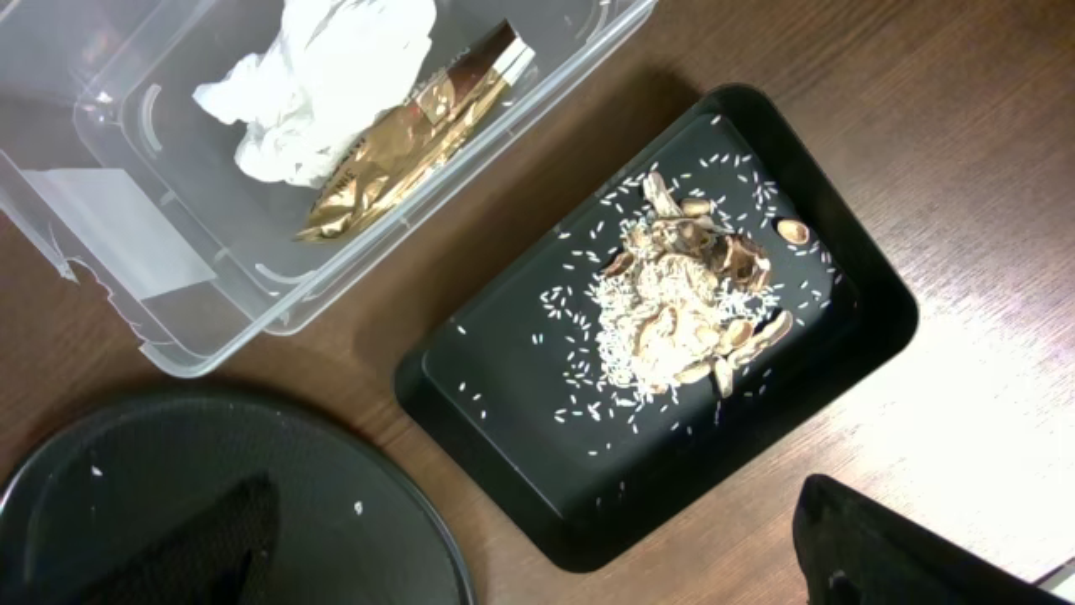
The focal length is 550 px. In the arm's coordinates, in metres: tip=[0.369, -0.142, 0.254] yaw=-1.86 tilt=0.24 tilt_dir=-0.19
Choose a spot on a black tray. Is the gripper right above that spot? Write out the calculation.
Black tray: pixel (588, 479)
Spot straight below the gripper: (545, 280)
Error right in the picture ≈ 0.031 m
Error up in the picture ≈ -0.141 m
Picture right, in the arm's axes = (cos(yaw), sin(yaw)) = (cos(-1.86), sin(-1.86)) = (-0.285, -0.958)
Picture up, in the arm's axes = (-sin(yaw), cos(yaw)) = (0.958, -0.285)
Move = error right · picture right + error up · picture up = 0.031 · (-0.285, -0.958) + (-0.141) · (0.958, -0.285) = (-0.144, 0.010) m
New position = tip + move = (0.369, -0.142) + (-0.144, 0.010) = (0.225, -0.132) m
Distance to move = √((-0.144)² + 0.010²) = 0.144 m
Lined up (within 0.02 m)? 0.144 ≥ 0.02, so no
